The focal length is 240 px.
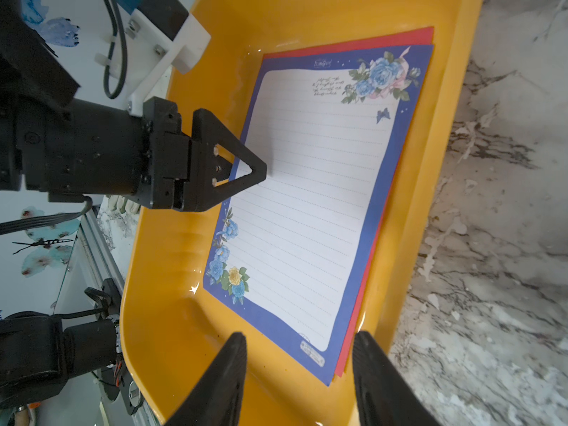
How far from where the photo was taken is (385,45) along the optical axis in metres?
0.179

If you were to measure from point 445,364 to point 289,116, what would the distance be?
0.703 ft

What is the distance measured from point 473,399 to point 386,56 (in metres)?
0.223

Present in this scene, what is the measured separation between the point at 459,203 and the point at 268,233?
0.152 meters

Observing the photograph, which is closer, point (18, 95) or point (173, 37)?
point (18, 95)

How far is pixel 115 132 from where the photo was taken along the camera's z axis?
141mm

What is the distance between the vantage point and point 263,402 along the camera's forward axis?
0.209 m

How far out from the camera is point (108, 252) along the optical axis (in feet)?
1.507

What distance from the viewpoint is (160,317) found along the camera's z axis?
261 mm

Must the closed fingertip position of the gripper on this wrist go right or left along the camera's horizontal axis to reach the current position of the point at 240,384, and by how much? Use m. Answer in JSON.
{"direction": "left", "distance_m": 0.020}

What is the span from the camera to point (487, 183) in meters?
0.146

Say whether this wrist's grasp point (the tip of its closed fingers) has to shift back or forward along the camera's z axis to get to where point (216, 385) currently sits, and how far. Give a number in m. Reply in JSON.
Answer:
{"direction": "back", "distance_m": 0.027}

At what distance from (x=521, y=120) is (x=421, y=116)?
55mm

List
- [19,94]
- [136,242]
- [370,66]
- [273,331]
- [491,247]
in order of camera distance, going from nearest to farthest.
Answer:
[19,94]
[491,247]
[370,66]
[273,331]
[136,242]

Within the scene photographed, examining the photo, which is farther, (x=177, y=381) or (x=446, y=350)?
(x=177, y=381)

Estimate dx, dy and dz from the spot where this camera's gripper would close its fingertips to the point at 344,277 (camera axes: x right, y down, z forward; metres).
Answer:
(0.043, -0.004, 0.089)

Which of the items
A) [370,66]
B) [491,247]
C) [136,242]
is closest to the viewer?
[491,247]

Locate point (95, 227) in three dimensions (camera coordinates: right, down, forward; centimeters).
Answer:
(-38.8, 2.8, 50.6)

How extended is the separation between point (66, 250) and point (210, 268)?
500 millimetres

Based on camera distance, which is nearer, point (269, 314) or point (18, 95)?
point (18, 95)

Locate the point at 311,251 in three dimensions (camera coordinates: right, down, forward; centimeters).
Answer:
(2.3, 3.0, 20.1)

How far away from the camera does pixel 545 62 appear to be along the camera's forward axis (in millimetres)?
135

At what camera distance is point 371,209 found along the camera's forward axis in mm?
176

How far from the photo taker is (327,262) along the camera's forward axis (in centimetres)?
19.3

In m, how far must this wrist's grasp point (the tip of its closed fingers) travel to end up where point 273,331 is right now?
0.134

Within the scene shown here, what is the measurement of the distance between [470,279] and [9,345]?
1.485 feet

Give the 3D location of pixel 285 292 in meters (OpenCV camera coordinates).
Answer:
(0.002, 0.066, 0.213)
